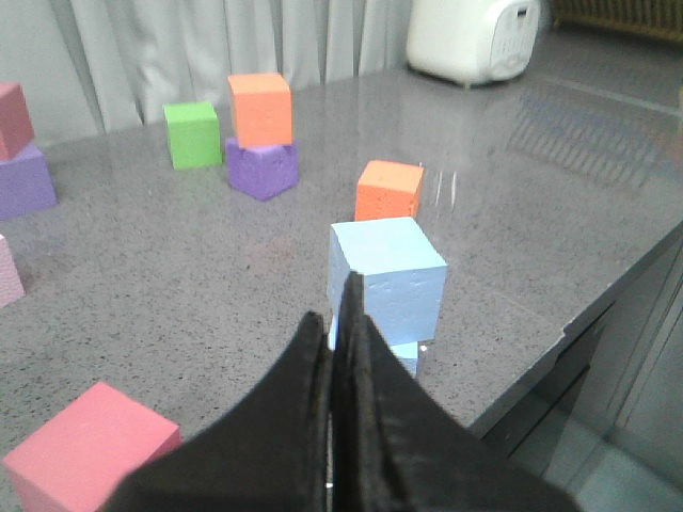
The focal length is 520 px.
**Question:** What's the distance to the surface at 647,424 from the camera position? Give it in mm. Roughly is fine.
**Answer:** 1267

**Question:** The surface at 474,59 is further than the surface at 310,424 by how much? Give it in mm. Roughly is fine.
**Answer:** 878

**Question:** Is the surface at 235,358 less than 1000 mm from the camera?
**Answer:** Yes.

